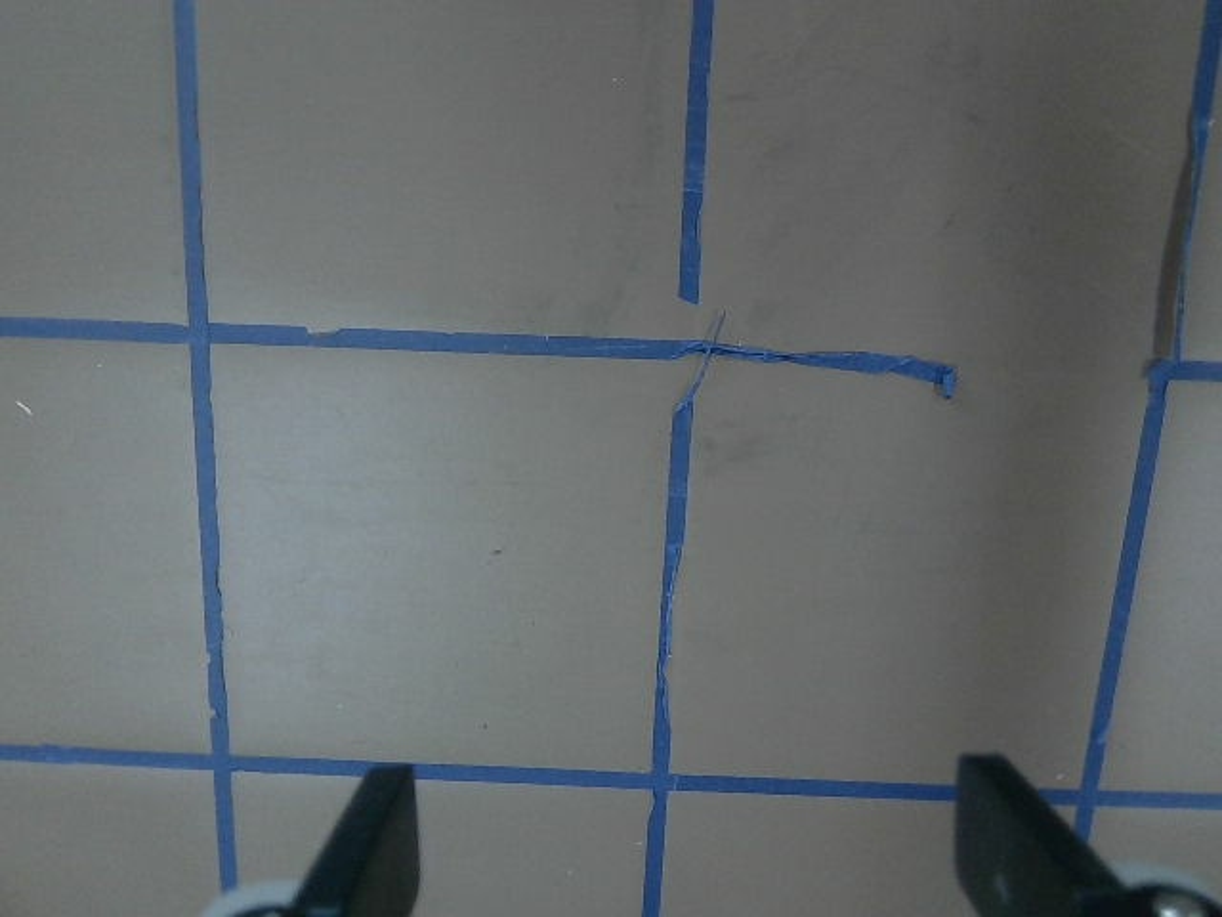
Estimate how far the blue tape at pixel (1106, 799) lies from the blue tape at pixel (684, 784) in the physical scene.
The vector from the blue tape at pixel (684, 784) to the blue tape at pixel (1106, 799) has a length of 233 mm.
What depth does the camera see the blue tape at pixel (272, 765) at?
The depth of the blue tape at pixel (272, 765) is 493 mm.
